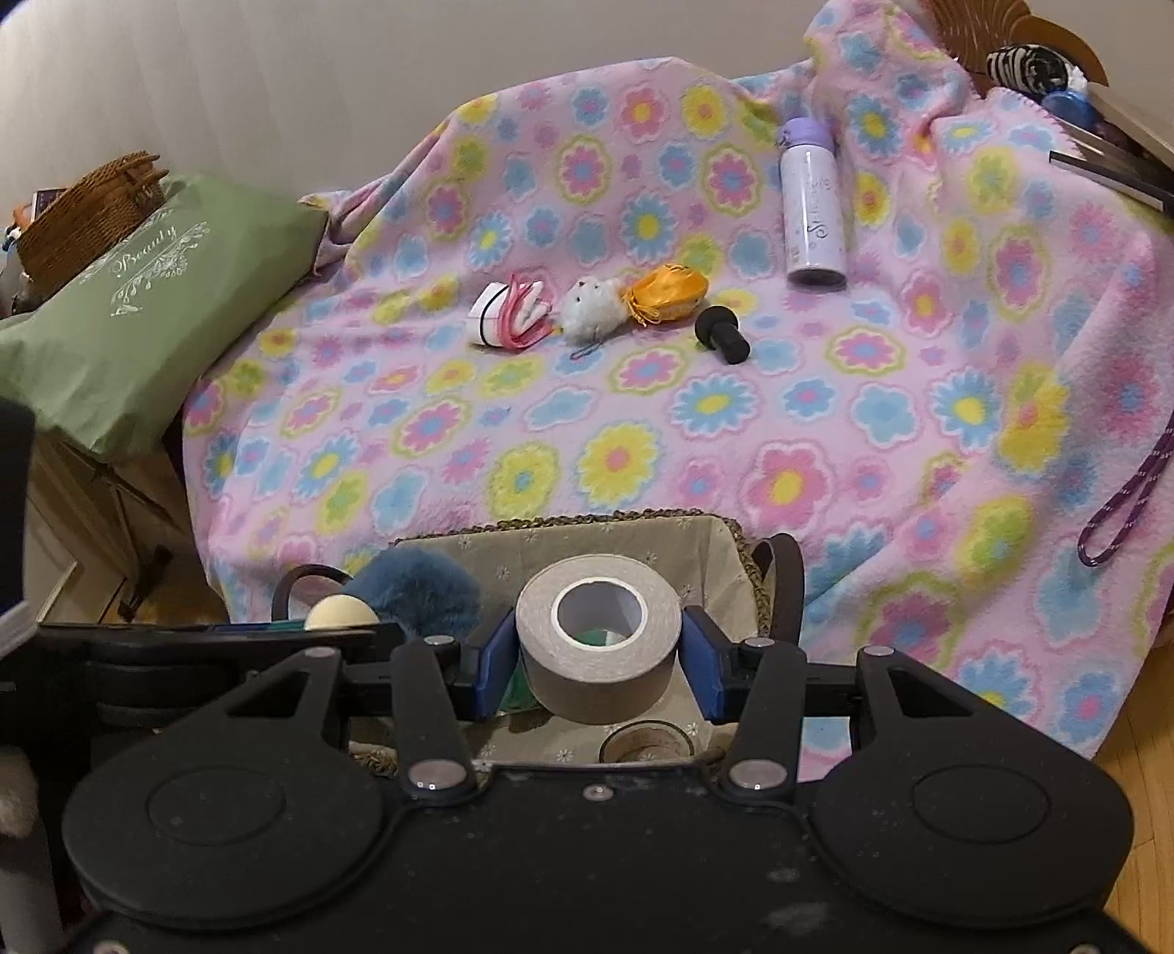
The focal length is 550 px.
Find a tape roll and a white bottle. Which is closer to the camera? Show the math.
Tape roll: pixel (596, 617), depth ~ 14.6 cm
White bottle: pixel (813, 220), depth ~ 46.8 cm
Compare the depths: 14.6 < 46.8
Closer to the camera: tape roll
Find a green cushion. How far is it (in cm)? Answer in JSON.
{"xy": [144, 336], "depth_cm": 42.7}
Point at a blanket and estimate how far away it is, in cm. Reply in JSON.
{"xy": [935, 422], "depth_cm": 31.7}
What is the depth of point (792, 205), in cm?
48.7
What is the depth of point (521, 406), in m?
0.450
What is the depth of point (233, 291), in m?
0.519
